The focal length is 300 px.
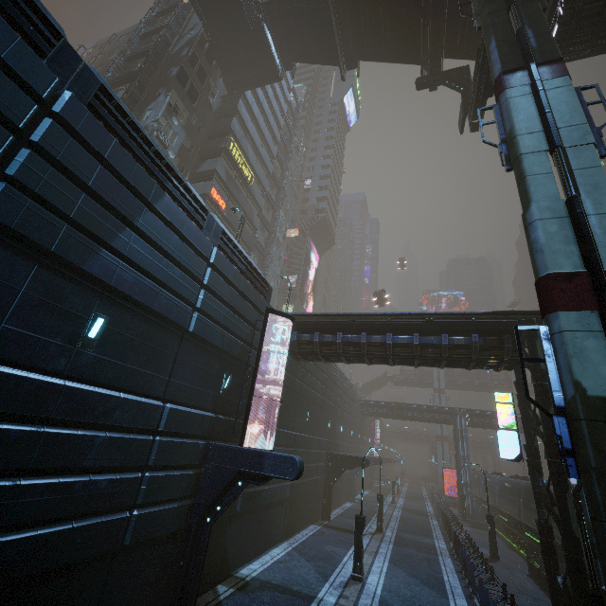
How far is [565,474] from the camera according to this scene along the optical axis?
11.6 meters

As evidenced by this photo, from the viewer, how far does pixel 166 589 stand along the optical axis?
373 inches

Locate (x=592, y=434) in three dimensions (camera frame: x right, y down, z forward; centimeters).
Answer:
(602, 273, 630)

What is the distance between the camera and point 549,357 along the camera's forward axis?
24.2 ft

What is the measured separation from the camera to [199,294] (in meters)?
11.0

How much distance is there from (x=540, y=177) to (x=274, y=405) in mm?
14116

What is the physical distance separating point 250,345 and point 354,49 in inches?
1068

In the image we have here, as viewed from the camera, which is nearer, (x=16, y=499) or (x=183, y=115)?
(x=16, y=499)

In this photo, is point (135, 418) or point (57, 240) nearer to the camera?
point (57, 240)

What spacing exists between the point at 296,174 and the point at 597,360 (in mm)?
56755

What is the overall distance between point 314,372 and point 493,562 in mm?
16626

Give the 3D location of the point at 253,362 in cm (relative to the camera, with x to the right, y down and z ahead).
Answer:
(-238, 283, 1451)

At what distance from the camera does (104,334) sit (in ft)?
25.4

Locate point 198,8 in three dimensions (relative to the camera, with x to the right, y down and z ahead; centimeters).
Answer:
(-909, -2561, 2631)

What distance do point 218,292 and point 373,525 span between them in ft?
81.4

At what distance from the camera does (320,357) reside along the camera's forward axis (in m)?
17.9

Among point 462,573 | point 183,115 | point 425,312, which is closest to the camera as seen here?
point 425,312

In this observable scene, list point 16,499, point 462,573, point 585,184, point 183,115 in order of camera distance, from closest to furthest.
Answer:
point 16,499 → point 585,184 → point 462,573 → point 183,115

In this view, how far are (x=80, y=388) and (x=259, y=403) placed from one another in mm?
9575

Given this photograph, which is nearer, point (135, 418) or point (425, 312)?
point (135, 418)

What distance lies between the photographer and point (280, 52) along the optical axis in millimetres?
29359

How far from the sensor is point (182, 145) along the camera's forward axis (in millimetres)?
28234

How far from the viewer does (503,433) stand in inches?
590
